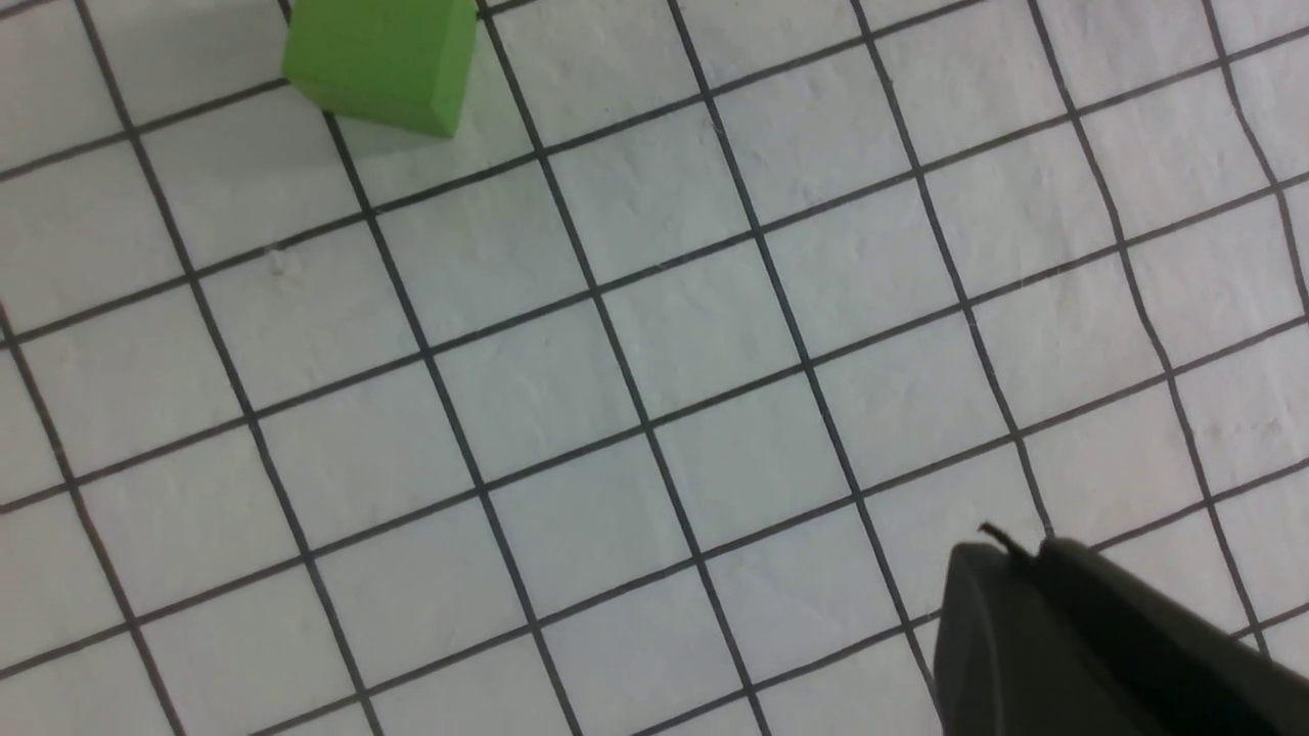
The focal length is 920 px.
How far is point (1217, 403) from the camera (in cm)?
26.9
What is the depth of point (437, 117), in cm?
22.5
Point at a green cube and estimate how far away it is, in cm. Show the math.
Position in the image: (385, 62)
Edge pixels: (282, 77), (468, 77)
Apparent size = 468 − 282 = 186 px
True size ≈ 4.6 cm
Distance = focal length × true size / apparent size = 920 × 4.6 / 186 = 22.8 cm
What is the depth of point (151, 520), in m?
0.239
